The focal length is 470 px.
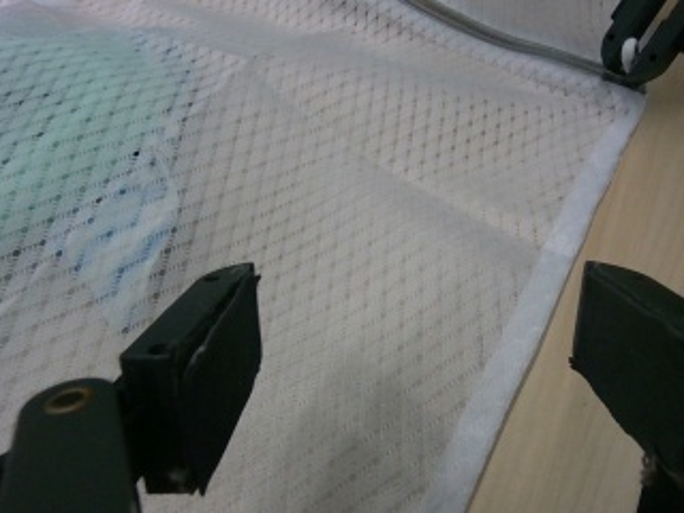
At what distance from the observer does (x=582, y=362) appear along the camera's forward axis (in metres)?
0.091

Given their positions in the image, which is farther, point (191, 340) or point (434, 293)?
point (434, 293)

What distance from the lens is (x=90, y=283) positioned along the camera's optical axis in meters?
0.155

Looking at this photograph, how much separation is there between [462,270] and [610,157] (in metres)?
0.095

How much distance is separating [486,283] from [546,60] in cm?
13.9

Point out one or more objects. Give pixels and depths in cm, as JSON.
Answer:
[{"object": "garment", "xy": [35, 161], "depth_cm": 16.7}]

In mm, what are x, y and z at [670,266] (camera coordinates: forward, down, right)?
(164, 4, 124)

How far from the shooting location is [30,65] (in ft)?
0.616

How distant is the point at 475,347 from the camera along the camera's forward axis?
147 mm

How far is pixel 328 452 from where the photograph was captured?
131mm

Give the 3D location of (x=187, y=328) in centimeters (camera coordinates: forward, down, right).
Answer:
(7.4, 1.1, -2.4)

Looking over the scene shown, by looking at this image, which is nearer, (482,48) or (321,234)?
(321,234)

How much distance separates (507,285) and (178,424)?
4.88 inches

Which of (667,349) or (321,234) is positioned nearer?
(667,349)

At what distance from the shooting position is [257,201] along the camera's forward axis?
178 millimetres

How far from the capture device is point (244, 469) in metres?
0.129

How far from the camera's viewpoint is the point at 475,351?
0.146 m

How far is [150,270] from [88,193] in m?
0.035
